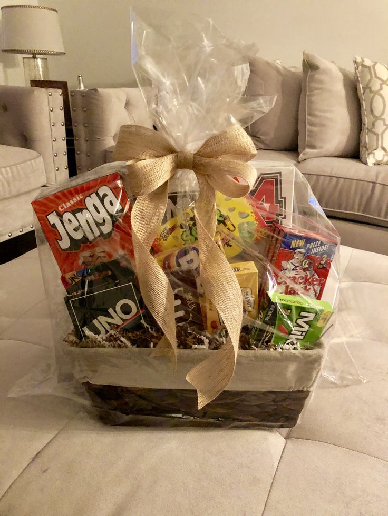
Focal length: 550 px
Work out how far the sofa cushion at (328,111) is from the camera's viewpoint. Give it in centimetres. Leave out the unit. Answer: 215.1
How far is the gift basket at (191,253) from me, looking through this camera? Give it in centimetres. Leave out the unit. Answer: 79.7
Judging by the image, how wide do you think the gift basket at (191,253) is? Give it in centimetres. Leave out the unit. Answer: 42.2
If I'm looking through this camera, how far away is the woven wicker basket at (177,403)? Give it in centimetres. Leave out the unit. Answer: 79.0
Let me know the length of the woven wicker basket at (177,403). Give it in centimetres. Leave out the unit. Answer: 33.2
